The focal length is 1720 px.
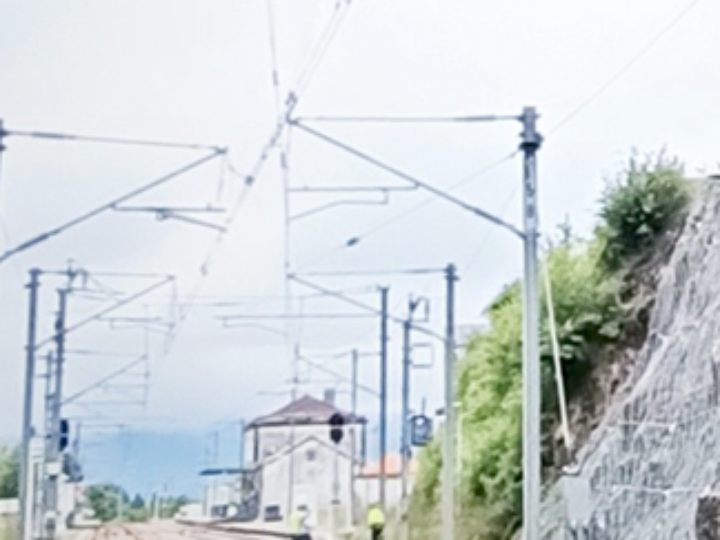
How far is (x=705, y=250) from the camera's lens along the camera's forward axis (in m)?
27.2

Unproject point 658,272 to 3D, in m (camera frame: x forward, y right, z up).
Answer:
(31.24, 5.50, -0.04)

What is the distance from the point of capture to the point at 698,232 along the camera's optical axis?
28146mm

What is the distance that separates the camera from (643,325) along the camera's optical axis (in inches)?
1240

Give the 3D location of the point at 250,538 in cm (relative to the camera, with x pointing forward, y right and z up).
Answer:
(5992, -369, -923)

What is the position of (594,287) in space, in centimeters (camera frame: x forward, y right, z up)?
(3266, 450, -34)

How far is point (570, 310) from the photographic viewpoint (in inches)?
1289

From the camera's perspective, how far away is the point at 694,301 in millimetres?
26601

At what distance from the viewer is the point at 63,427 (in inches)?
1786

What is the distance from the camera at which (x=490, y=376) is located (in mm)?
36726

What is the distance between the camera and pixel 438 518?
139ft

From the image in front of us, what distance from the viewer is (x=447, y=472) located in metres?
32.7
